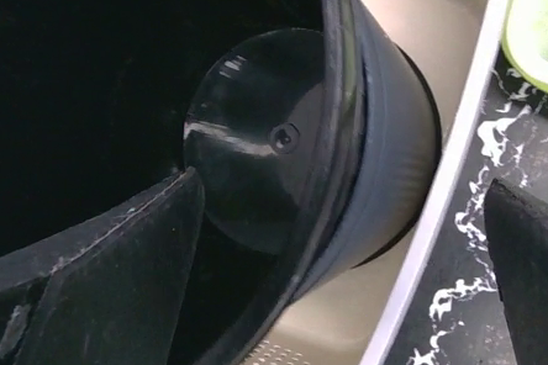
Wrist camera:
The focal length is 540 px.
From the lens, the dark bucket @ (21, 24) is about 28 centimetres away.
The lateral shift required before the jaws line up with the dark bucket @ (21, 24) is 17 centimetres left.
